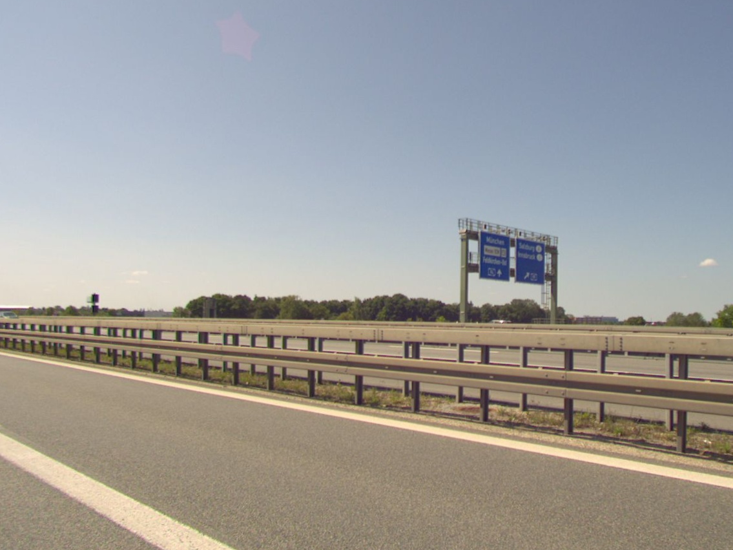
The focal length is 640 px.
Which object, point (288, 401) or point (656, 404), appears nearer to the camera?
point (656, 404)

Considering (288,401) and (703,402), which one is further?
(288,401)

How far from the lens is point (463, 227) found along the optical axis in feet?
190

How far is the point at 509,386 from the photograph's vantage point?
7793mm

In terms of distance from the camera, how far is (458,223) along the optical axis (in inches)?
2254

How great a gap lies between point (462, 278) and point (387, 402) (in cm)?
4602

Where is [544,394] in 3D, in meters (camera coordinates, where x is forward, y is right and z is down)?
(7.42, 2.11, 1.37)

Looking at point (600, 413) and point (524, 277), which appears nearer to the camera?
point (600, 413)

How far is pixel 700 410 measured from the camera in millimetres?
6038

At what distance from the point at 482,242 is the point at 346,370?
48805 millimetres

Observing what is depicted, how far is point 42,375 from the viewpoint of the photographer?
16.0 m

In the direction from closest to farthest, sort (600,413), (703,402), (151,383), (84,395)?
(703,402), (600,413), (84,395), (151,383)

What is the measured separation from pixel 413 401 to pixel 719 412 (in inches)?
243

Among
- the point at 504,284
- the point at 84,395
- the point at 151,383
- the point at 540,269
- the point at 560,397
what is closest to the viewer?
the point at 560,397

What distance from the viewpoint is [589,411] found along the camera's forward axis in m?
10.6

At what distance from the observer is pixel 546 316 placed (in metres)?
67.3

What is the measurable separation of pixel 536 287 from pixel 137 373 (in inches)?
2026

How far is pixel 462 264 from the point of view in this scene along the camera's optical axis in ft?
186

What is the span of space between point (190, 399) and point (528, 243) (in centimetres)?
5518

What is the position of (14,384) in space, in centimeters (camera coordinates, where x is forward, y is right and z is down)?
(1400, -723, 223)

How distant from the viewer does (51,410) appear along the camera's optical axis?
1022 cm

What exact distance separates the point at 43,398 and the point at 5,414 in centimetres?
177

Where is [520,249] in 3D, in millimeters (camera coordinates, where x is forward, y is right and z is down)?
(61580, 14990, -2437)
